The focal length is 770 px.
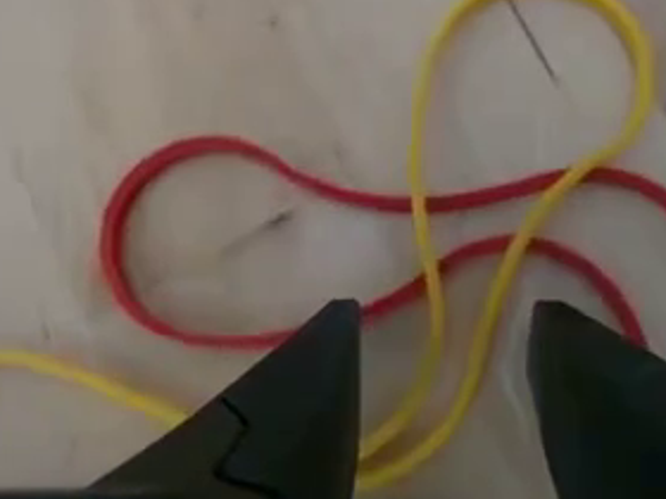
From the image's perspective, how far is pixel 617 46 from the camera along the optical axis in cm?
11.1

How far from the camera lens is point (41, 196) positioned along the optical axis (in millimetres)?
116

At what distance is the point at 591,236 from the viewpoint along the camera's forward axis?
0.109m

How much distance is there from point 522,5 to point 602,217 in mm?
34

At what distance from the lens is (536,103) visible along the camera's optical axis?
111 mm

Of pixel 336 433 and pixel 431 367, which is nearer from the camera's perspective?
pixel 336 433

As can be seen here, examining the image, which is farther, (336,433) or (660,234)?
(660,234)

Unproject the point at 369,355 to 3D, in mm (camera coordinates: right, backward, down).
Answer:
(5, -110, 15)

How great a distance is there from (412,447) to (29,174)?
6.8cm

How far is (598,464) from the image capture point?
0.268 ft

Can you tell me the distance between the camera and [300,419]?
7.2 centimetres

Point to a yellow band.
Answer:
(529, 27)

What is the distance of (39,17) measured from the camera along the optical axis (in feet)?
0.388

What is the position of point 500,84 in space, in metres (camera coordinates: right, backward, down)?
(0.025, -0.112, -0.025)

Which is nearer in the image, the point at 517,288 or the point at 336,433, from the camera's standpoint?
the point at 336,433

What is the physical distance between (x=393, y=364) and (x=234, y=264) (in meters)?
0.027

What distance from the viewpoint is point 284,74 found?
115 millimetres

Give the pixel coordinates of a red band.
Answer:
[200, 146]

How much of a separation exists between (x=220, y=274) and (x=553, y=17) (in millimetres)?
62
